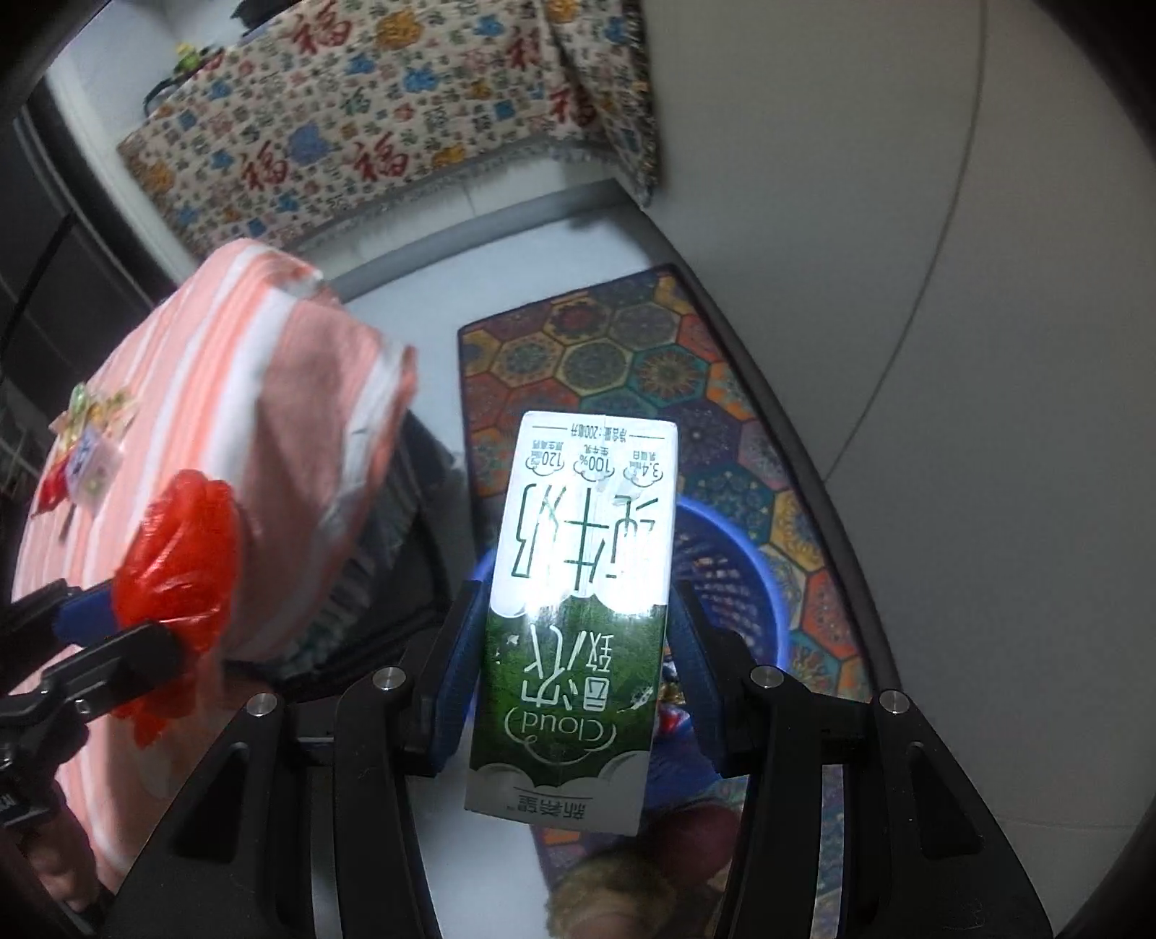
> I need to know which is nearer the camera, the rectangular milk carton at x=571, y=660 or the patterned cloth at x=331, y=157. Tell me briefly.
The rectangular milk carton is closer.
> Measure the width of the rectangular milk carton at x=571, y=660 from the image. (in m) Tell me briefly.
Just about 0.044m.
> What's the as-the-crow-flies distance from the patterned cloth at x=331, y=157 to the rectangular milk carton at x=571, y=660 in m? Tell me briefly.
0.999m
